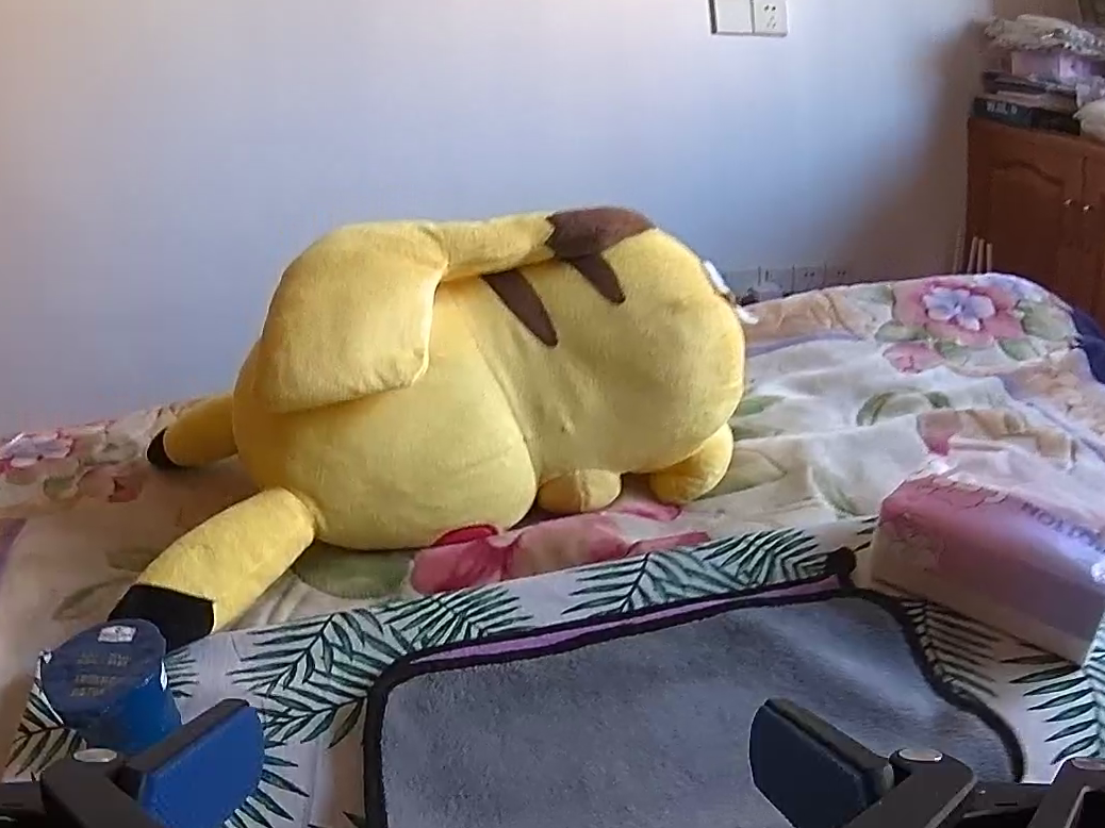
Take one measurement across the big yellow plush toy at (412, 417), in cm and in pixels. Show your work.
Real size ≈ 21.9 cm
Opposite edges: (358, 226), (445, 532)
Size in the image = √((445 - 358)² + (532 - 226)²) = 318 px
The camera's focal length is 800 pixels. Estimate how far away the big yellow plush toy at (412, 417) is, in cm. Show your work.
Depth = focal length · real size / size in the image = 800 · 21.9 / 318 = 55.1 cm
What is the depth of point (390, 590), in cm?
51.1
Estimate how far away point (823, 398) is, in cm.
71.1
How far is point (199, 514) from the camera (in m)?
0.62
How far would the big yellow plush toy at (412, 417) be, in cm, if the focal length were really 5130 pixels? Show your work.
Depth = focal length · real size / size in the image = 5130 · 21.9 / 318 = 353.3 cm
